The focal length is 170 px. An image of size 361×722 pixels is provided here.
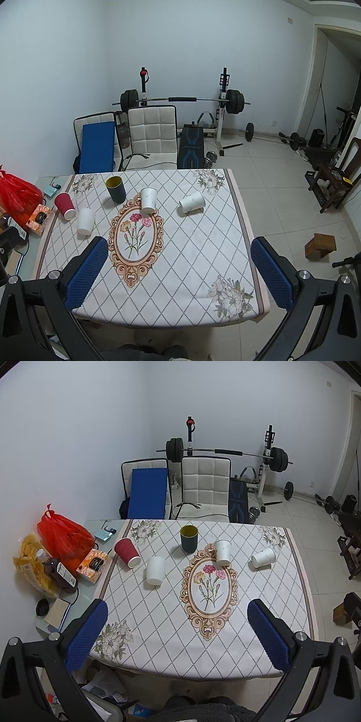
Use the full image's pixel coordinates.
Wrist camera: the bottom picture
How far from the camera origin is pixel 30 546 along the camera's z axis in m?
0.461

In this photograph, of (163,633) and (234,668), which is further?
(163,633)

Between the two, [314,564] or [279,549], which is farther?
[314,564]

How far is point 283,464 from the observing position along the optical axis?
165.9cm

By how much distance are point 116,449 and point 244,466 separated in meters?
1.810

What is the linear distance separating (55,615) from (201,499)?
1.375 metres

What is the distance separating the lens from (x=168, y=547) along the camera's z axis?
0.767 metres

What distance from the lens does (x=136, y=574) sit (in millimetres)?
676

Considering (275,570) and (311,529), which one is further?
(311,529)

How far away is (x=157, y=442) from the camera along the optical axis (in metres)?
2.074

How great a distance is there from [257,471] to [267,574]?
2.116m

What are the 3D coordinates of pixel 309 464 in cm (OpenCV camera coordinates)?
(202.8, -124.0, 190.7)

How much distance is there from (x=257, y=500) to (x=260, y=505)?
0.146 metres

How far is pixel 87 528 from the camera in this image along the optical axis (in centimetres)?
90.5

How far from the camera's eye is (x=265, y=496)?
2352 mm

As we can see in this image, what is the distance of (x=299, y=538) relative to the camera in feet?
5.700

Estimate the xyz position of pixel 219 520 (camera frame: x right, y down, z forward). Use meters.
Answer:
(0.313, -0.175, 1.346)
